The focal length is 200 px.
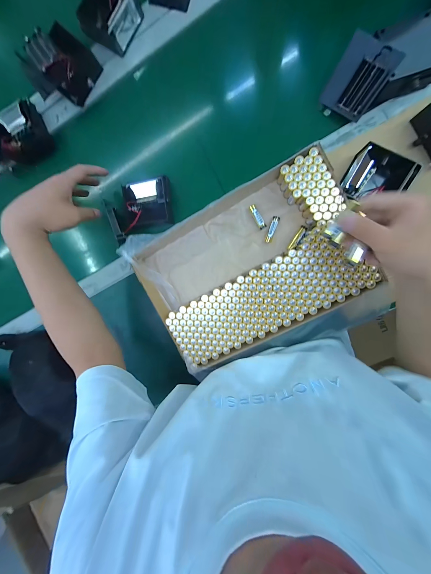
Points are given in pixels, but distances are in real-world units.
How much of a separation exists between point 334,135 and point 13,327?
815mm

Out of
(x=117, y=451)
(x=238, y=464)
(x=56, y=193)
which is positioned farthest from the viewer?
(x=56, y=193)

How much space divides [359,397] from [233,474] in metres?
0.154

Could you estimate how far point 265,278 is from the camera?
350 mm

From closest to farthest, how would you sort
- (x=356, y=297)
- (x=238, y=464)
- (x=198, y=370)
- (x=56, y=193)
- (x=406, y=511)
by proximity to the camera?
1. (x=406, y=511)
2. (x=238, y=464)
3. (x=56, y=193)
4. (x=356, y=297)
5. (x=198, y=370)

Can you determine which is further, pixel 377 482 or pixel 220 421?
pixel 220 421

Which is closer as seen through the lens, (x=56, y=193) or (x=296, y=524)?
(x=296, y=524)

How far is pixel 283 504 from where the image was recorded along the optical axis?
15.2cm

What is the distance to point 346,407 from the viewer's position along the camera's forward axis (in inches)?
8.27

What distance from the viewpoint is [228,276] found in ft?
1.325

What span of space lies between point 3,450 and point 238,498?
651mm

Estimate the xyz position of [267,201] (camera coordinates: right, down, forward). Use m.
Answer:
(0.100, -0.162, 0.377)

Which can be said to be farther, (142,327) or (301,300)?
(142,327)

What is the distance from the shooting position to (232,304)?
1.192 ft

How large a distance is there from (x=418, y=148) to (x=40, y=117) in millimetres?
734

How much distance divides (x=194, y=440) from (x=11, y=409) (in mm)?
539

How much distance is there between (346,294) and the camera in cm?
33.1

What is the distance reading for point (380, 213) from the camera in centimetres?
24.0

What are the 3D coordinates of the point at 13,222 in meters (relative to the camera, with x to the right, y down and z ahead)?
(-0.281, -0.090, 0.276)

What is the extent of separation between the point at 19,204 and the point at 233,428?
40.8cm

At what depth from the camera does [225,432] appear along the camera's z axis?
0.218 metres

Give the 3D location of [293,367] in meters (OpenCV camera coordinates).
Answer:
(0.113, 0.117, 0.289)

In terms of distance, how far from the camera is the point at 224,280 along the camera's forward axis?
0.406m
